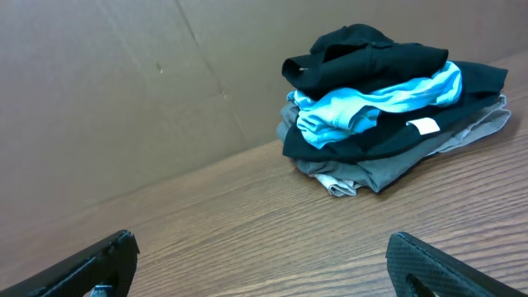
I need the approach-axis distance from the fingertips to the grey garment located at column 341, row 176. Give it in centimetres. Write numbers in words. -> twenty-five centimetres
I need the approach-axis distance from the fingertips to the dark fabric located at column 356, row 60. Give it in centimetres. Write numbers in words. -> thirty-one centimetres
how much do we translate the arm in the plane perpendicular to the gripper's axis to target the dark fabric located at column 356, row 60
Give it in centimetres. Write numbers in words. -> right by thirteen centimetres / up by three centimetres
Which direction, left or right, aligns the end effector with the grey garment located at column 341, row 176? -> right
